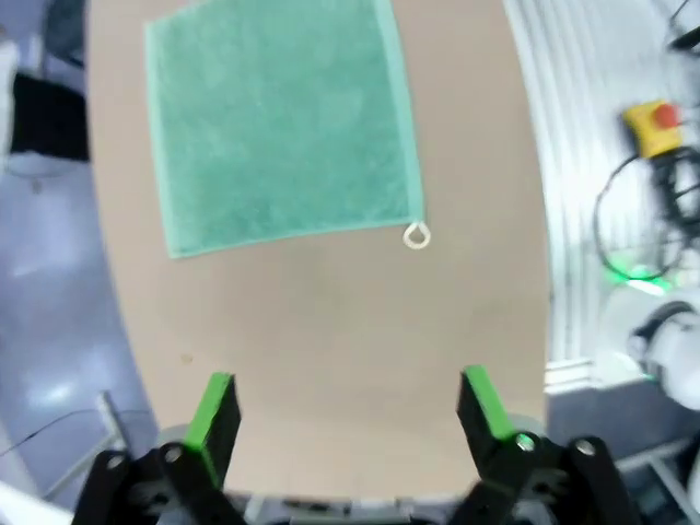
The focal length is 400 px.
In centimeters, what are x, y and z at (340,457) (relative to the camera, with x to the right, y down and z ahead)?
(-1.2, 27.5, 53.5)

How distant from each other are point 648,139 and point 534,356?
36.5cm

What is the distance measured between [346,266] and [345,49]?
26.0 centimetres

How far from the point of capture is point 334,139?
442 millimetres

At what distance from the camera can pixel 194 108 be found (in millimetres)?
457

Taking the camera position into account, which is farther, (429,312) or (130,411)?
(130,411)

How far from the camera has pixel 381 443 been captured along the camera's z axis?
1.702 ft

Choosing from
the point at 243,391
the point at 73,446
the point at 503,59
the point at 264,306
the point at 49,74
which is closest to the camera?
the point at 503,59

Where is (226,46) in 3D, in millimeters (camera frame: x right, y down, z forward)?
(-155, -283, 434)

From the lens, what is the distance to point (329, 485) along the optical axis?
1.807 ft

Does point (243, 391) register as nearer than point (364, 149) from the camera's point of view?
No

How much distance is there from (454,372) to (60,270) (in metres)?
1.951

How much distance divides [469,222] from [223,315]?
0.335 metres

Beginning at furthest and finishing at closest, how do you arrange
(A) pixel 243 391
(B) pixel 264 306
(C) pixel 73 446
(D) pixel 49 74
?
(C) pixel 73 446, (D) pixel 49 74, (A) pixel 243 391, (B) pixel 264 306

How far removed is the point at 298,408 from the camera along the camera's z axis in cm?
52.6

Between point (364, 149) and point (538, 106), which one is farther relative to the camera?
point (538, 106)

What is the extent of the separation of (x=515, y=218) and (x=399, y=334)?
19.7 cm

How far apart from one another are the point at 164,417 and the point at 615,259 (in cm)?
77.5

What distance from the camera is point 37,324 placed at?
1.742 m

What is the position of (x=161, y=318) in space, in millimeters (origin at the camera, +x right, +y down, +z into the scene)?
(-272, 72, 530)

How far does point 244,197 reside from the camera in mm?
472

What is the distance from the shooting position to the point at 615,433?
1.356m

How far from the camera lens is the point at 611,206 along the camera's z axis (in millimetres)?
530
